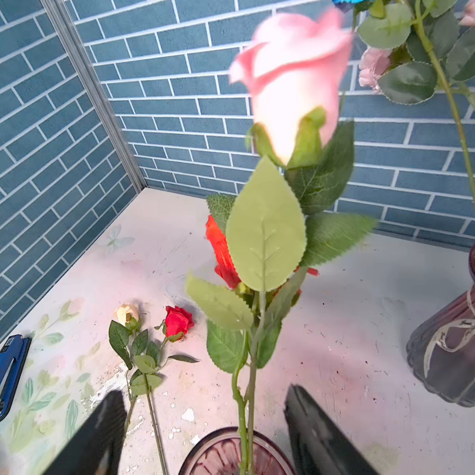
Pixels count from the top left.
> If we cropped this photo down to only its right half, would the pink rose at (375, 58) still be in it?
yes
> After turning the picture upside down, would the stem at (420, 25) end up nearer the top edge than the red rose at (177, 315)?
no
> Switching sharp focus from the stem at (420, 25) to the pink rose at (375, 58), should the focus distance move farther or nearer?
farther
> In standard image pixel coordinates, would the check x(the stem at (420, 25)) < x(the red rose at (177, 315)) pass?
no
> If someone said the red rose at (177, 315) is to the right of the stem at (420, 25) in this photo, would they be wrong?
yes
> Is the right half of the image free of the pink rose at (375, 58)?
no
